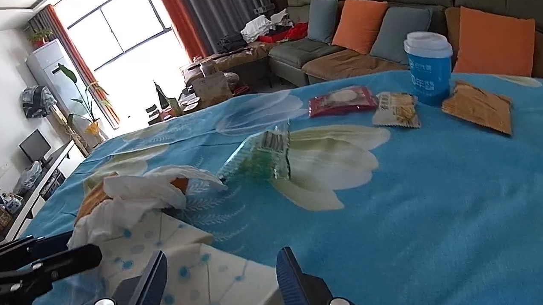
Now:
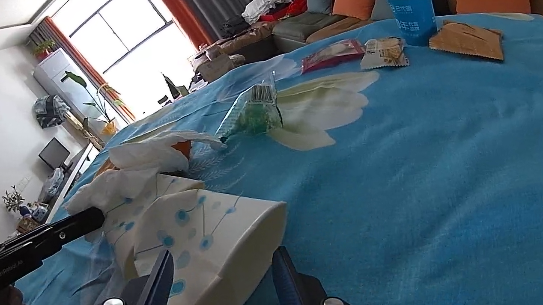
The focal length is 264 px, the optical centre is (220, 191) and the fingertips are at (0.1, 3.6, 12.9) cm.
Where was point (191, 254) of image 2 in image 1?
out of view
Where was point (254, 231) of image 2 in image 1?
out of view
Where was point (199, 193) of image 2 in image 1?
[202, 249]
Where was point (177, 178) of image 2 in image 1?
[181, 224]
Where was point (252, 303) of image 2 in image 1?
out of view
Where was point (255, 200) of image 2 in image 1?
[265, 268]
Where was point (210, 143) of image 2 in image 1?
[210, 183]
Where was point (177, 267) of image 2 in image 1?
out of view
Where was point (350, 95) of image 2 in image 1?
[360, 153]
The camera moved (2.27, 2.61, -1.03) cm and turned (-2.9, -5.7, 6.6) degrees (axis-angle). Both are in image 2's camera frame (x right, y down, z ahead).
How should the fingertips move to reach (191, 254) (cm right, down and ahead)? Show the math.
Same point in image 1: out of view, so can't triangulate
Depth by eye ≈ 14.1 cm
Right of the camera = (x − centre x) × depth ÷ focal length = (191 − 220) × 14.1 ÷ 264 = -1.5 cm
Down from the camera = (y − centre y) × depth ÷ focal length = (254 − 191) × 14.1 ÷ 264 = 3.4 cm
From the fingertips = (right, down, depth) − fingertips = (-1.5, 3.4, 14.1) − (0.1, 3.6, 12.9) = (-1.6, -0.2, 1.2) cm
Is that point where the fingertips would close? maybe
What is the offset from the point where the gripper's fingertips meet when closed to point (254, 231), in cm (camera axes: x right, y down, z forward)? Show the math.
Same point in image 1: out of view, so can't triangulate
Depth by eye ≈ 12.4 cm
Right of the camera = (x − centre x) × depth ÷ focal length = (254 − 220) × 12.4 ÷ 264 = 1.6 cm
Down from the camera = (y − centre y) × depth ÷ focal length = (231 − 191) × 12.4 ÷ 264 = 1.9 cm
From the fingertips = (right, down, depth) − fingertips = (1.6, 1.9, 12.4) − (0.1, 3.6, 12.9) = (1.5, -1.7, -0.5) cm
Is that point where the fingertips would close? no
